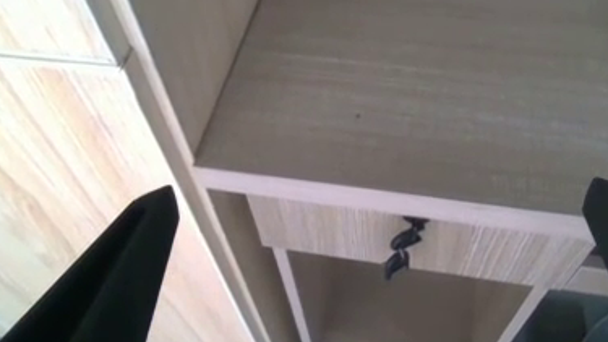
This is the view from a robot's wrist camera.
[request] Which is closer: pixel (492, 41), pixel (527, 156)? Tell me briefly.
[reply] Looks like pixel (527, 156).
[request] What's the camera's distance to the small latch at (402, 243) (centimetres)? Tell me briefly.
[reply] It's about 41.7 centimeters away.
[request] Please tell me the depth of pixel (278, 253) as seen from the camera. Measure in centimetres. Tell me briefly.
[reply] 57.4 centimeters or so.
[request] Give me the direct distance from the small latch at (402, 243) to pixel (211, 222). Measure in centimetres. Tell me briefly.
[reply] Roughly 17.5 centimeters.
